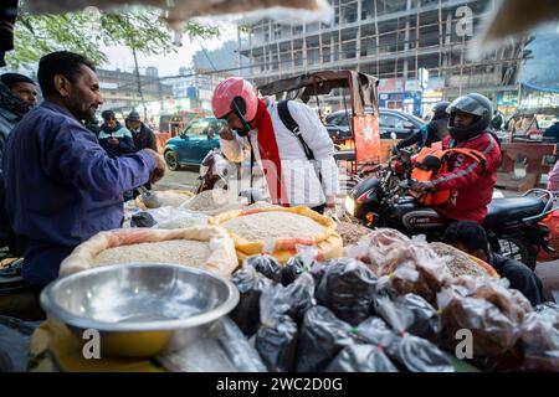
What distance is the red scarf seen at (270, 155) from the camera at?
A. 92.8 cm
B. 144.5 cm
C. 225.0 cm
C
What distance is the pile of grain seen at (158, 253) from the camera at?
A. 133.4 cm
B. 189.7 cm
A
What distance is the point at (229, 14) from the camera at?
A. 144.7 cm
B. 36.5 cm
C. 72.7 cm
A
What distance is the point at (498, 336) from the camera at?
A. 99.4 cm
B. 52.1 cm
A
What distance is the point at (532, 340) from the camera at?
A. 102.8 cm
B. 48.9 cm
A
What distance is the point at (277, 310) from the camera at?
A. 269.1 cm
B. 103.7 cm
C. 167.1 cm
B
